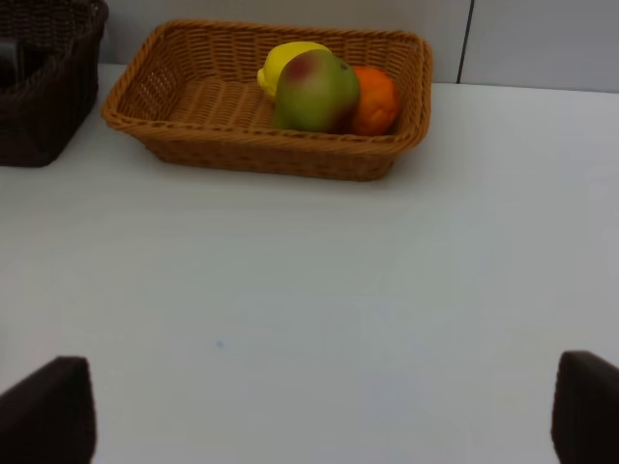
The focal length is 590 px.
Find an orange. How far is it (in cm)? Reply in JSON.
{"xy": [378, 100], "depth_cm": 56.4}
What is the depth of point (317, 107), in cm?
53.8
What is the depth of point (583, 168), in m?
0.582
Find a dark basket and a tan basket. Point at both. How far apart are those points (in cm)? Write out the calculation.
Dark basket: at (48, 98), depth ≈ 55.8 cm
Tan basket: at (194, 145), depth ≈ 55.3 cm
Difference across the image ≈ 14.4 cm
Depth difference = 55.8 - 55.3 = 0.5 cm
Total distance = sqrt(difference across the image^2 + depth difference^2) = sqrt(14.4^2 + 0.5^2) = 14.4 cm
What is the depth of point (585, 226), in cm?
52.9
